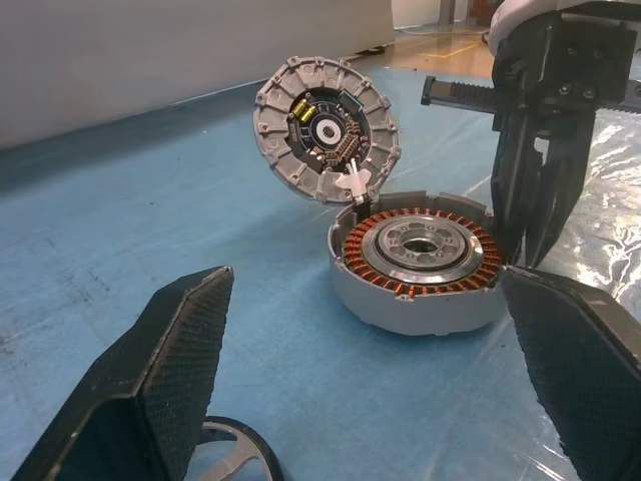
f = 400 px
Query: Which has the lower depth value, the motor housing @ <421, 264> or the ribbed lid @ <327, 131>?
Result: That would be the motor housing.
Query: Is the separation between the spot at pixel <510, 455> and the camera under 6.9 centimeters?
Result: No
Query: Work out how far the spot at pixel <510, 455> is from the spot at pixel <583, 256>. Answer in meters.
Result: Close to 0.140 meters.
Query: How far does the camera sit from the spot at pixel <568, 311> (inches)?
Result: Maybe 2.9 inches.
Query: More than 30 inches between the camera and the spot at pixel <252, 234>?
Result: No
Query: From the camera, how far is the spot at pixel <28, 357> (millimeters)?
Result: It's roughly 190 millimeters from the lens.
